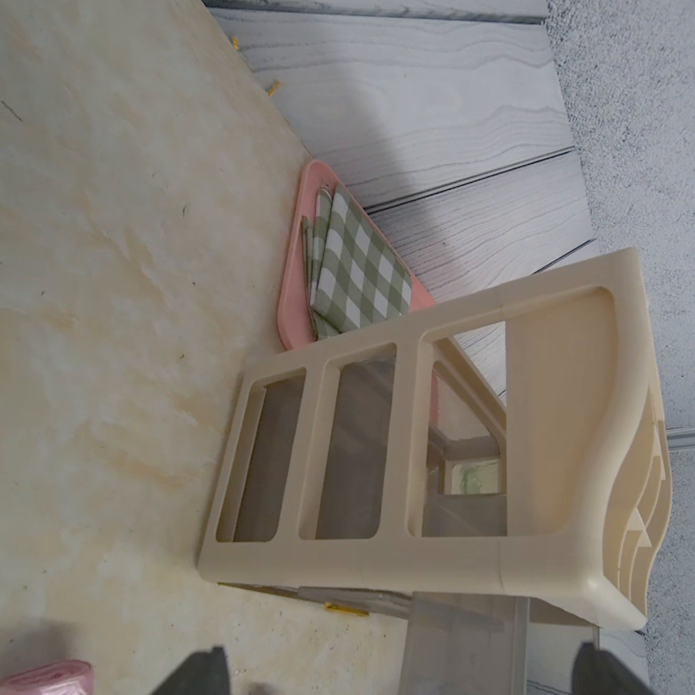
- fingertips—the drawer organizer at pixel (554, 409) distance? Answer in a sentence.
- The drawer organizer at pixel (554, 409) sits 0.156 metres from the gripper's fingertips.
